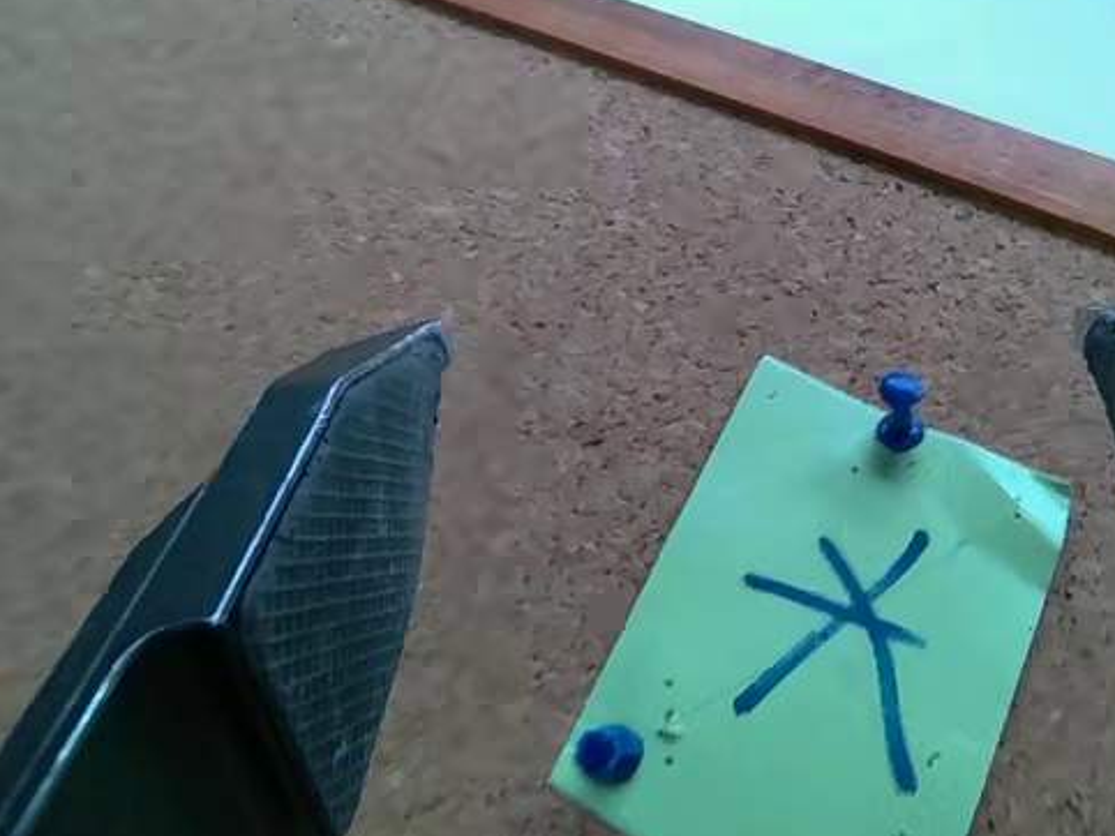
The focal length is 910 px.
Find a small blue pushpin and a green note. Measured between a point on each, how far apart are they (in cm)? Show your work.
Small blue pushpin: at (608, 754), depth: about 12.3 cm
Green note: at (839, 580), depth: about 13.6 cm
Gap across the image: about 3.9 cm
Depth gap = 13.6 - 12.3 = 1.3 cm
Distance = sqrt(gap across the image^2 + depth gap^2) = sqrt(3.9^2 + 1.3^2) = 4.1 cm
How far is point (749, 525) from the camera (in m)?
0.141
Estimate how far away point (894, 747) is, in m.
0.123
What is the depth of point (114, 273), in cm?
17.6
